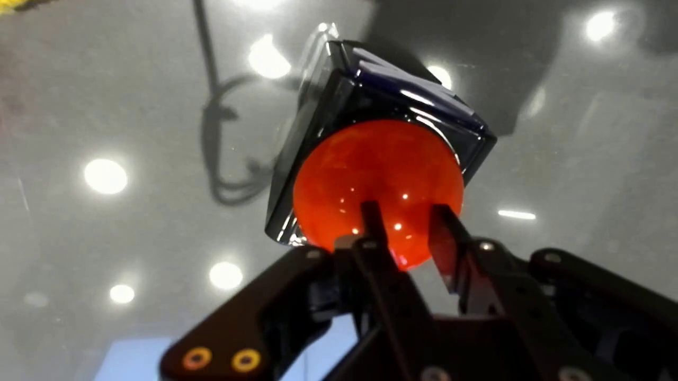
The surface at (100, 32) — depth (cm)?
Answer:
Roughly 23.5 cm.
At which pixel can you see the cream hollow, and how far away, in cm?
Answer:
Not visible.
